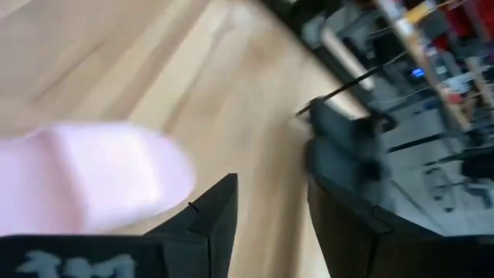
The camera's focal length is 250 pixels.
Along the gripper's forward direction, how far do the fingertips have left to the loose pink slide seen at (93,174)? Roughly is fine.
3 in
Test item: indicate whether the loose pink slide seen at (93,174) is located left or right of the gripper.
left
